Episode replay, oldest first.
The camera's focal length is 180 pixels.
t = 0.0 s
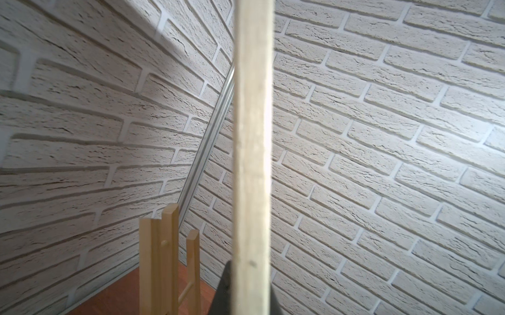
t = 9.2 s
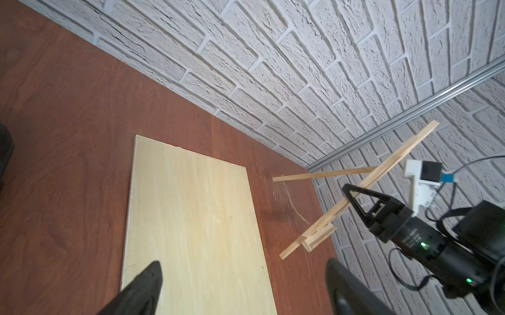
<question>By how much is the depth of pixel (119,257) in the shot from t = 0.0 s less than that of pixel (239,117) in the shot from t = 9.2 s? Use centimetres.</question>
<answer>17.3 cm</answer>
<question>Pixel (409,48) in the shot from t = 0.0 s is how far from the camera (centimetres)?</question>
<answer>46.8 cm</answer>
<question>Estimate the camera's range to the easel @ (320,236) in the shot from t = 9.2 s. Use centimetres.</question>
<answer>43.6 cm</answer>
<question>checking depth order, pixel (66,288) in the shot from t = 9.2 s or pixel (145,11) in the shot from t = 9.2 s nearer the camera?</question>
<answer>pixel (66,288) in the shot from t = 9.2 s</answer>
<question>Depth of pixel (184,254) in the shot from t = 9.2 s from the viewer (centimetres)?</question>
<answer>31.2 cm</answer>
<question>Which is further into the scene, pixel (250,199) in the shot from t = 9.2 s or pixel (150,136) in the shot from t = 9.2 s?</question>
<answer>pixel (250,199) in the shot from t = 9.2 s</answer>
